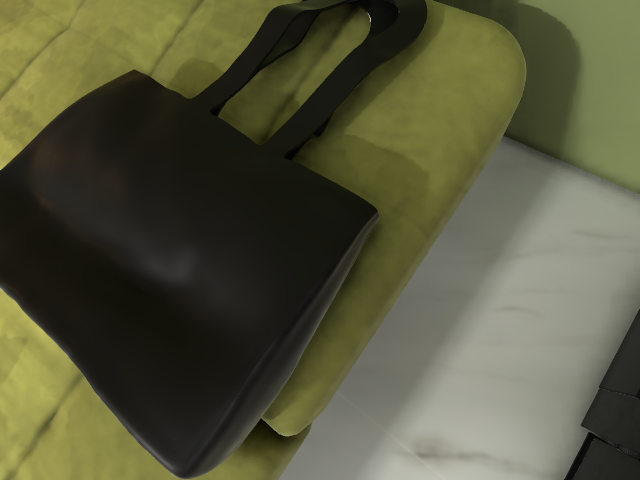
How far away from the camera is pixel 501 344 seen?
646mm

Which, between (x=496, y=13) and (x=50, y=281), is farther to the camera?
(x=496, y=13)

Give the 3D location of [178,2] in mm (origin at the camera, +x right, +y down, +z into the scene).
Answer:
(-212, -355, 536)

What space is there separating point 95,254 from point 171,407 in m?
0.185

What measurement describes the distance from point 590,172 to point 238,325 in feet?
2.402

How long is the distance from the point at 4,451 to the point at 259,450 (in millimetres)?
306

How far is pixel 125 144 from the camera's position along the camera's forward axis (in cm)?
37.8

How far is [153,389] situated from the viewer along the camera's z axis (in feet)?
0.907

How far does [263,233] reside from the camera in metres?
0.311

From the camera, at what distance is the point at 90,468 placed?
0.371 m

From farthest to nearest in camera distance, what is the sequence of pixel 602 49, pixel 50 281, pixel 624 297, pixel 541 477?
pixel 624 297, pixel 541 477, pixel 602 49, pixel 50 281

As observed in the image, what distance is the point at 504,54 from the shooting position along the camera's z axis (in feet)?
1.285

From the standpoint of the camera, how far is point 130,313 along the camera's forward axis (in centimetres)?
31.9

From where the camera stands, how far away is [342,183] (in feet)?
1.293

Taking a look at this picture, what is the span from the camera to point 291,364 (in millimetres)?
306

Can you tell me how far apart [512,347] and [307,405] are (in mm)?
458

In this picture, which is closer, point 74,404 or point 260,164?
point 260,164

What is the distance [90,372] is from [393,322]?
0.527 m

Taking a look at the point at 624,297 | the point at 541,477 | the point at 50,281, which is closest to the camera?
the point at 50,281

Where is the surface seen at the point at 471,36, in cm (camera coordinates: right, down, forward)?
(17.1, -23.0, 40.5)

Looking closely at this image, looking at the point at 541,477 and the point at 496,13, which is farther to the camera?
the point at 541,477

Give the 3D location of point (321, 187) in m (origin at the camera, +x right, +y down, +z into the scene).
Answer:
(0.001, -0.048, 0.330)

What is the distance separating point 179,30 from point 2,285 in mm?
414
